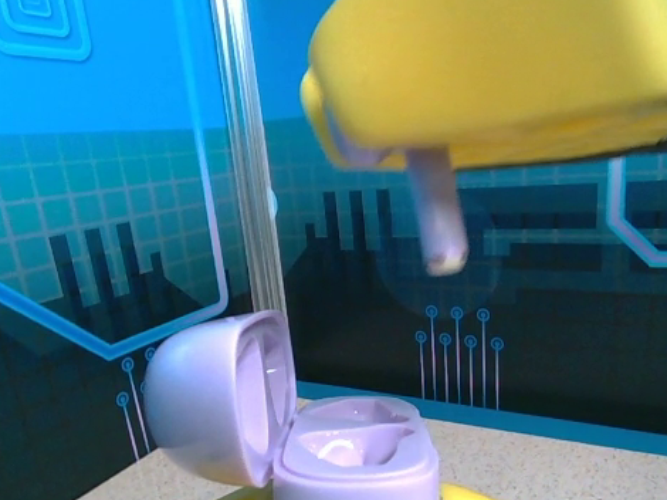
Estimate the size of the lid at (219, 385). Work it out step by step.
Actual span ≈ 2.0 cm
Edges: (215, 322), (227, 483)
Span in the image = √((227 - 215)² + (483 - 322)²) = 161 px
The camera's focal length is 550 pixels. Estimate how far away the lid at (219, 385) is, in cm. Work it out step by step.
Distance from the camera = focal length · actual span / span in the image = 550 · 2.0 / 161 = 6.8 cm
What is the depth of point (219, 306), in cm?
82.1
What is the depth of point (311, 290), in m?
0.866
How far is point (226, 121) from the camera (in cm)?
80.5
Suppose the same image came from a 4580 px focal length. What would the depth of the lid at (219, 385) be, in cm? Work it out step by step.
Distance from the camera = focal length · actual span / span in the image = 4580 · 2.0 / 161 = 56.9 cm
